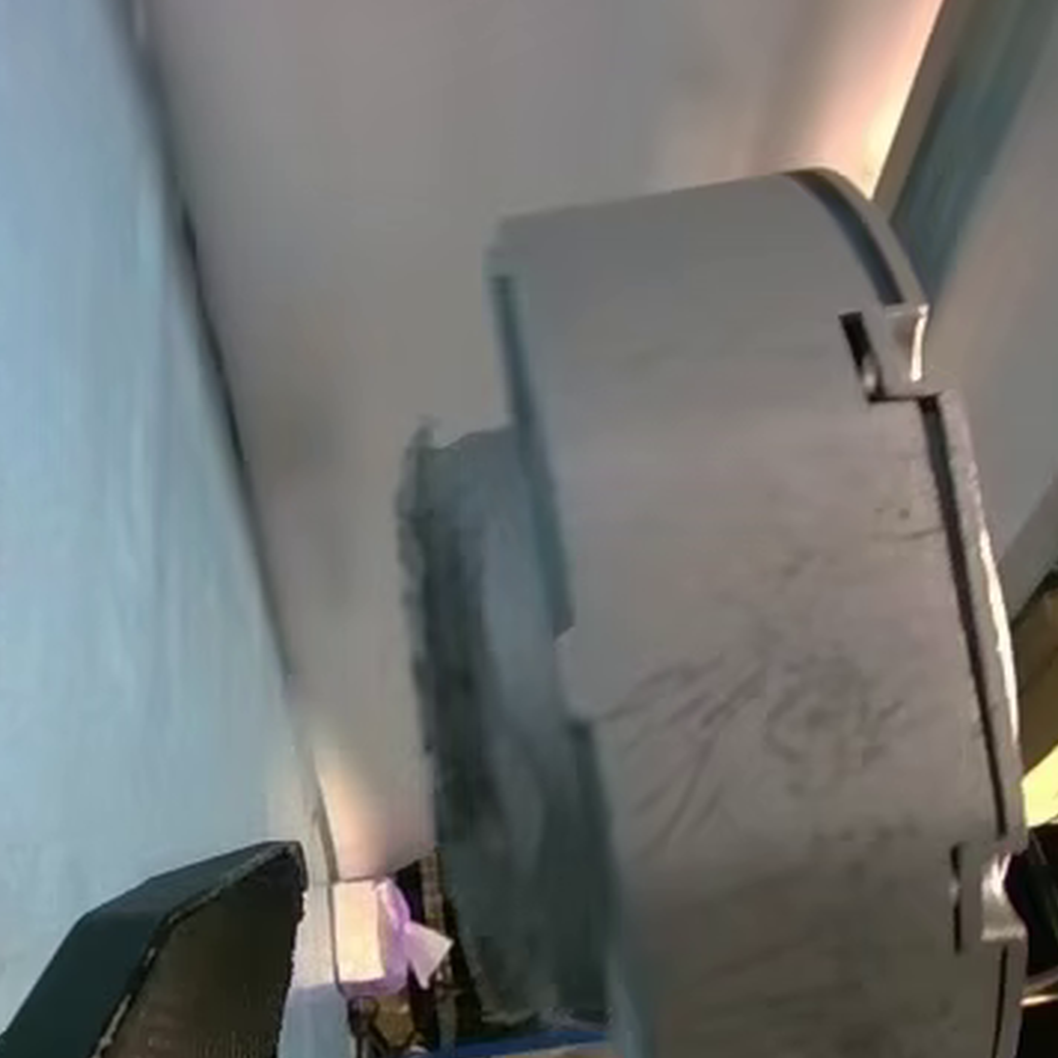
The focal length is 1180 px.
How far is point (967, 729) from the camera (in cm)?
8.6
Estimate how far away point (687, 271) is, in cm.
9.4
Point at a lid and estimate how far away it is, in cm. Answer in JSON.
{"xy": [937, 583], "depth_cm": 8.5}
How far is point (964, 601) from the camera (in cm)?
8.6
